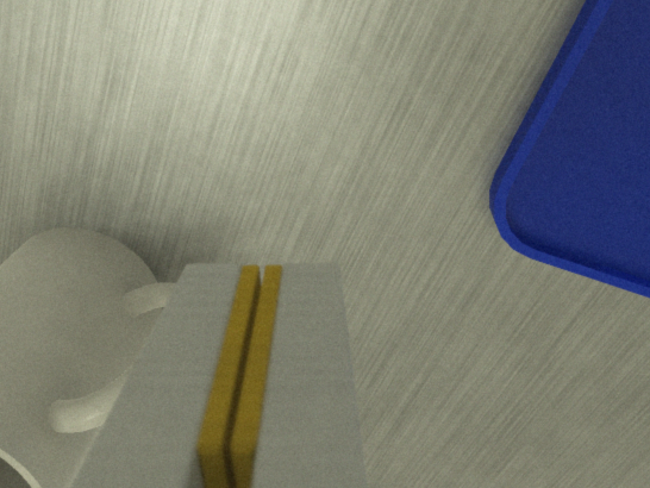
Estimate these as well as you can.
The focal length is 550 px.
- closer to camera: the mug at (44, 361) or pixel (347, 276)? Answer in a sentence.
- In the comparison between the mug at (44, 361) and pixel (347, 276), the closer to the camera is the mug at (44, 361).
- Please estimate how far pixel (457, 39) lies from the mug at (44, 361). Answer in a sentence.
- The distance from pixel (457, 39) to the mug at (44, 361) is 0.176m.
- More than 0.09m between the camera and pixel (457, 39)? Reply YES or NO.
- YES
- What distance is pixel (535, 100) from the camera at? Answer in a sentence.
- In this image, the depth of pixel (535, 100) is roughly 0.199m.
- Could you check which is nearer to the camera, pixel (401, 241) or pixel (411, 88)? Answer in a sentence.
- Weighing pixel (401, 241) against pixel (411, 88) for camera distance, the nearer is pixel (411, 88).
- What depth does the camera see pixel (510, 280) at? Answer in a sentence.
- The range from the camera to pixel (510, 280) is 0.241m.
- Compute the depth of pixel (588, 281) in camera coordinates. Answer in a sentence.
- Relative to the camera, pixel (588, 281) sits at a depth of 0.238m.
